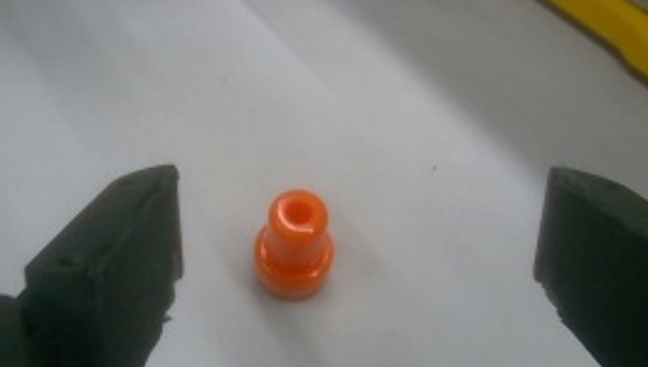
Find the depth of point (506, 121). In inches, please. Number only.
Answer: 9.3
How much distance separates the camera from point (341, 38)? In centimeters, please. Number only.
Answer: 25.6
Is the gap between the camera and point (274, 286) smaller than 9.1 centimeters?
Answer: no
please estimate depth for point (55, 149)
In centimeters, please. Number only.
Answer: 20.6
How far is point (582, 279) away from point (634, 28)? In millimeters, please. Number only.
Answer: 205
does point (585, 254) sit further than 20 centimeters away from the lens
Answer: no
